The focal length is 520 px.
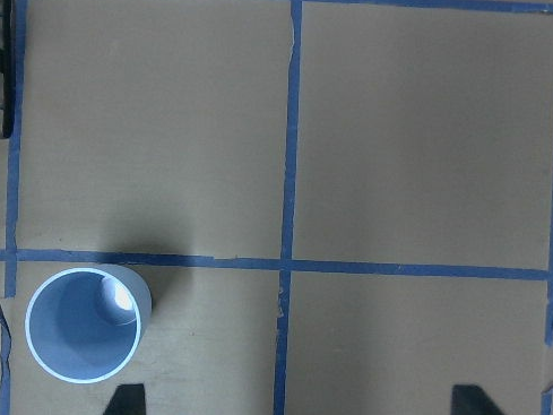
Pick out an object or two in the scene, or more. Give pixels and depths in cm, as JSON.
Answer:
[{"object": "cup", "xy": [89, 325], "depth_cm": 43.9}]

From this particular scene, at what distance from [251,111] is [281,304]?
174 millimetres

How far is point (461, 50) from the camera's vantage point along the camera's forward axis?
18.71 inches

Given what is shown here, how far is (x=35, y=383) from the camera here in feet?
1.496

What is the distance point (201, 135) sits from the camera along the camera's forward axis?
18.18 inches

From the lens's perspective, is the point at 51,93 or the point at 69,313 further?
the point at 51,93

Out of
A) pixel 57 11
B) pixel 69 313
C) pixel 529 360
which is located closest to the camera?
pixel 69 313

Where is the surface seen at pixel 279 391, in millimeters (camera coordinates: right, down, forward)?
(3, 165, 469)

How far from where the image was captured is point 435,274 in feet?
1.563

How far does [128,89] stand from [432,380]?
0.376 meters

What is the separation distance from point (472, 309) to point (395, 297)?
0.071 meters

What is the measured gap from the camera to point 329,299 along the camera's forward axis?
47.1 cm

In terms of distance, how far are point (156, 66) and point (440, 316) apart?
1.108 ft

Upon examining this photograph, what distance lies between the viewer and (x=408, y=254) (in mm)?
475

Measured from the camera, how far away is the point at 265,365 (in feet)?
1.535

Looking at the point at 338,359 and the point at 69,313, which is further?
the point at 338,359

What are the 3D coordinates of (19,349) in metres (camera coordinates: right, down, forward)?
(-0.228, 0.126, 0.455)

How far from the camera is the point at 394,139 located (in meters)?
0.473
